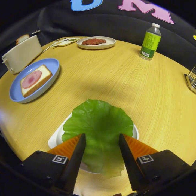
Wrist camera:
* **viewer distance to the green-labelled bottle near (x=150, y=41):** 222mm
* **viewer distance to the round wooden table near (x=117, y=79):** 243mm
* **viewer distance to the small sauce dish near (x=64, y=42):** 436mm
